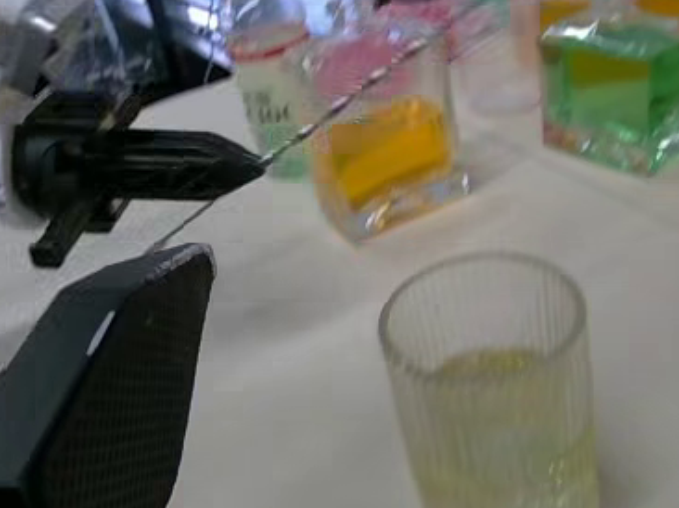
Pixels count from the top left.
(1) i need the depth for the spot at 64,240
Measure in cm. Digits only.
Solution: 31.8
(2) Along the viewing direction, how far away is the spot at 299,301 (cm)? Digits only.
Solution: 42.9
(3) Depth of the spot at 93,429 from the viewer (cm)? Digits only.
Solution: 6.8
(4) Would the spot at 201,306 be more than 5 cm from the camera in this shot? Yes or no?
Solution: yes
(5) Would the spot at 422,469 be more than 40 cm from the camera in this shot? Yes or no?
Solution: no
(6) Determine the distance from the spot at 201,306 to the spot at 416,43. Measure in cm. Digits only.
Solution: 36.5
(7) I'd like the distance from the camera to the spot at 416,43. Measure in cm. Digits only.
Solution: 43.1
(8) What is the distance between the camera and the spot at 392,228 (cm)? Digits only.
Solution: 47.6
